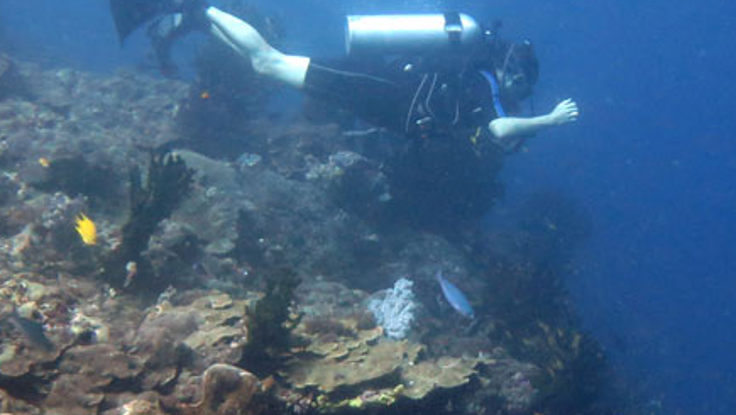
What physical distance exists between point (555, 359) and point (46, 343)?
6583 millimetres

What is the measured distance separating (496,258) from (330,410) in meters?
7.29

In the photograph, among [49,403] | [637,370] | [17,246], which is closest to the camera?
[49,403]

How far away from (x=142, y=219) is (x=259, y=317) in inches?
104

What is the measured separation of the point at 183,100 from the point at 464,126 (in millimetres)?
8083

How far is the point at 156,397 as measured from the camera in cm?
509

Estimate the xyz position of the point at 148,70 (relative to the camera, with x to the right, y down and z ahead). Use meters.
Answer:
(-5.92, -3.93, 20.83)

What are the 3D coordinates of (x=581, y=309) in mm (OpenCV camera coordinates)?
(7214, 3416, 20949)

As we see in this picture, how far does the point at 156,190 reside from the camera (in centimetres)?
820

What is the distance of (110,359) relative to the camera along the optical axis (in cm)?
587

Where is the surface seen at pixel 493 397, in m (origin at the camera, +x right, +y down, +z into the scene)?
(1.46, 2.14, 7.28)

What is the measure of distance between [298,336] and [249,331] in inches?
25.3

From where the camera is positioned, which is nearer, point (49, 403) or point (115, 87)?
point (49, 403)

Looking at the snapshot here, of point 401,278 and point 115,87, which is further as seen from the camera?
point 115,87

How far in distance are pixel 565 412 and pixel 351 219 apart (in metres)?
4.78

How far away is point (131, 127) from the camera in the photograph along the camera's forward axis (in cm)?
1425

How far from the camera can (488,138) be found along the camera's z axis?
35.0 ft

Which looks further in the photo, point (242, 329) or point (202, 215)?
point (202, 215)

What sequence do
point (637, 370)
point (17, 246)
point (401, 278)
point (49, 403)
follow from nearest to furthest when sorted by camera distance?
1. point (49, 403)
2. point (17, 246)
3. point (401, 278)
4. point (637, 370)

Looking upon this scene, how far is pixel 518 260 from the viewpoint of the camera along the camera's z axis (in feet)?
43.2

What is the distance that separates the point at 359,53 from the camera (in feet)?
34.4

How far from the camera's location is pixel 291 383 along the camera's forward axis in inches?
226

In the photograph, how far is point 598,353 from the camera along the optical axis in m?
9.48
